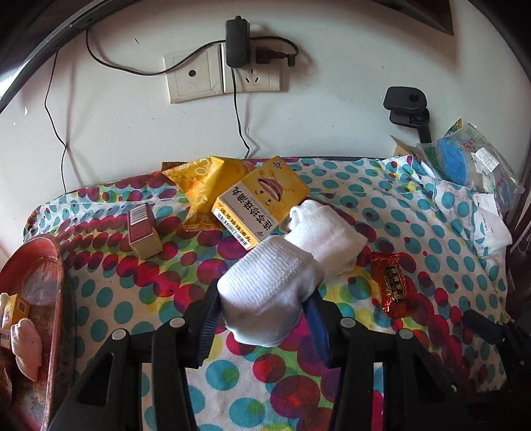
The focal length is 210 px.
How wide does the yellow box at column 253, row 207 measure?
A: 51 mm B: 111 mm
=> A
Could you figure out which of the polka-dot cloth at column 281, row 388 and the yellow box at column 253, row 207 is farther away?
A: the polka-dot cloth B: the yellow box
=> B
